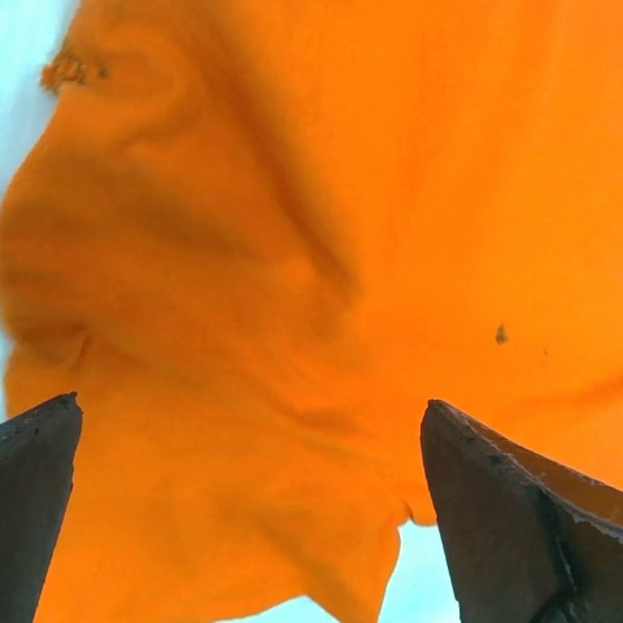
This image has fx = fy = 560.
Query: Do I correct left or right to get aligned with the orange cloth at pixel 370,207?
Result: right
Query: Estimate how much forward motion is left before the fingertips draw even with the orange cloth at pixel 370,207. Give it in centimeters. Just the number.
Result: 6.9
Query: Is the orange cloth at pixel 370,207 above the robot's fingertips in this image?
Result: yes
